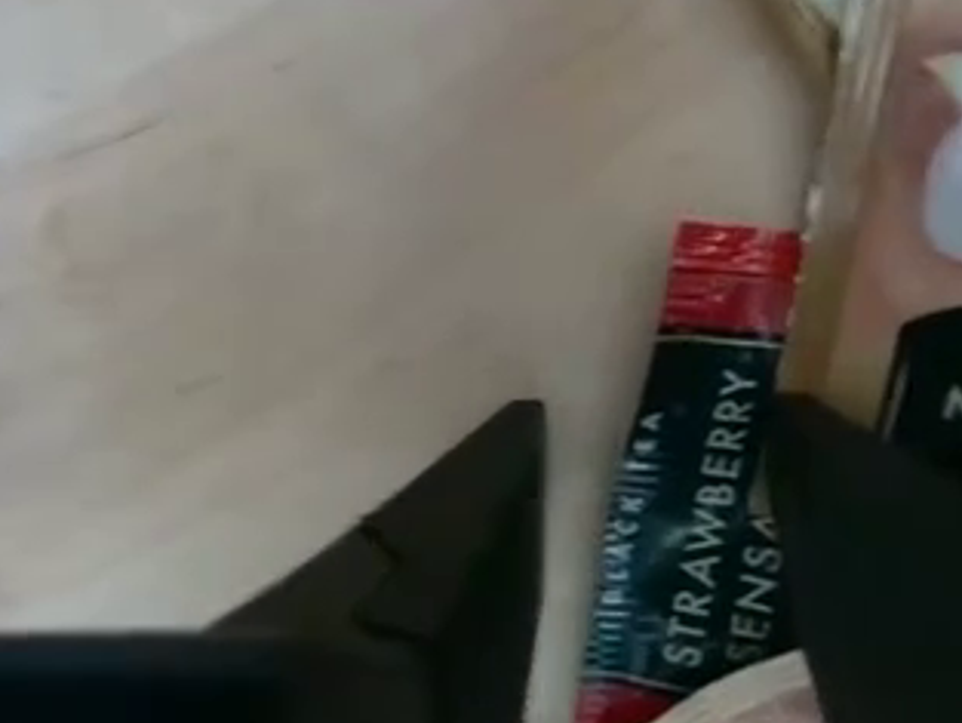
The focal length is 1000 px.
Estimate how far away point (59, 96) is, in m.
0.100
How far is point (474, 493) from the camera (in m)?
0.081
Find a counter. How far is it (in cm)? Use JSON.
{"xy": [47, 173], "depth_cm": 10.1}
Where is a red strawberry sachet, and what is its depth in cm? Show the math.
Pixel: (720, 376)
Endpoints: (679, 696), (751, 224)
Apparent span = √((751 - 679)² + (696 - 224)²) = 477 px
Real span ≈ 4.9 cm
Distance = focal length · real span / apparent span = 1000 · 4.9 / 477 = 10.3 cm
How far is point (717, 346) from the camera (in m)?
0.098
